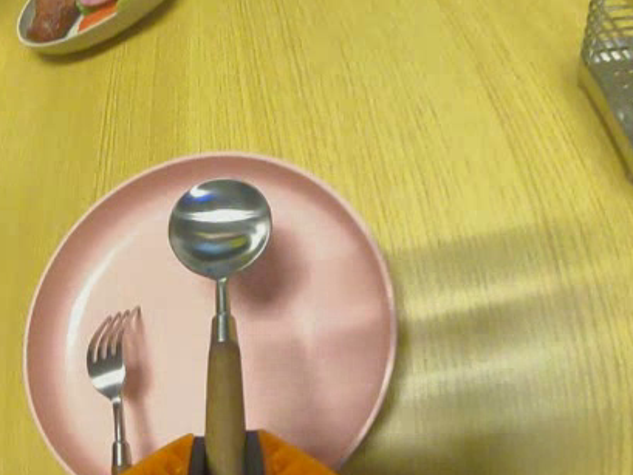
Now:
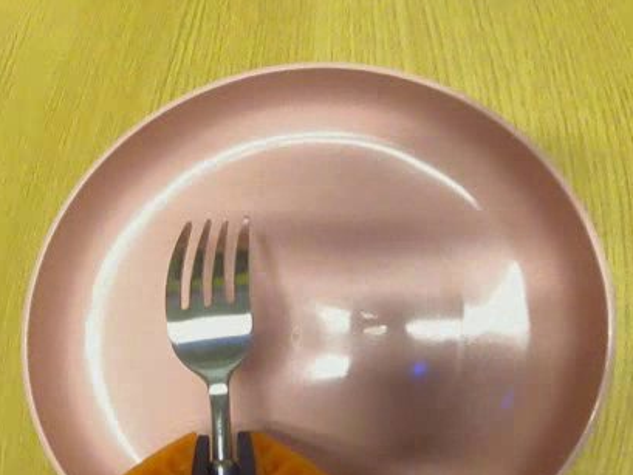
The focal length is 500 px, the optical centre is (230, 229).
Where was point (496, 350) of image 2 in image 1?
[338, 331]
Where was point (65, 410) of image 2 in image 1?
[62, 425]
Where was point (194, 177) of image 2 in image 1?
[120, 255]
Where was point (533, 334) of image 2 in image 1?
[363, 314]
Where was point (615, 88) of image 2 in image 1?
[420, 110]
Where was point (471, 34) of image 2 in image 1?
[299, 104]
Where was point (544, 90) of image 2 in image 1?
[357, 132]
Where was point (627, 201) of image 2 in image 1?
[438, 198]
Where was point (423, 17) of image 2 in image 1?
[263, 101]
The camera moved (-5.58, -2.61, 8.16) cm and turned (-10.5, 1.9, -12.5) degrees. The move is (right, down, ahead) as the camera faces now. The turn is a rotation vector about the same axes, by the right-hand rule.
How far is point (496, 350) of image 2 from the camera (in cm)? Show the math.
In image 1: (338, 331)
Lens distortion: too large to triangulate
Estimated depth ≈ 14.7 cm
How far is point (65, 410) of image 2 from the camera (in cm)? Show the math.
In image 1: (62, 425)
Lens distortion: too large to triangulate
Estimated depth ≈ 17.3 cm
